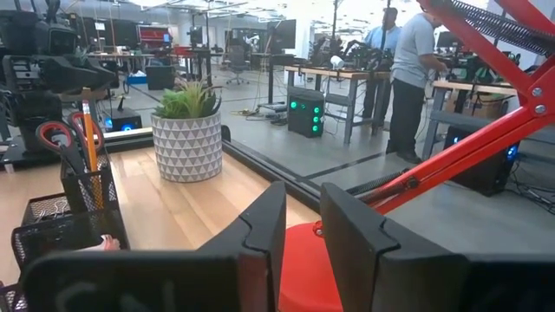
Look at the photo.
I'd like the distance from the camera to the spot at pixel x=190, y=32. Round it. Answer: 4.1 metres.
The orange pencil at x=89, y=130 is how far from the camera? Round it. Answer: About 0.4 metres from the camera.
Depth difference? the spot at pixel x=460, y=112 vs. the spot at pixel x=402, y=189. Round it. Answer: It's 2.8 metres deeper.
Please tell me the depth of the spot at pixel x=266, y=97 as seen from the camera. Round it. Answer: 4.8 metres.
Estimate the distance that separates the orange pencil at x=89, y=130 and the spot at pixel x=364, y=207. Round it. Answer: ~0.4 metres
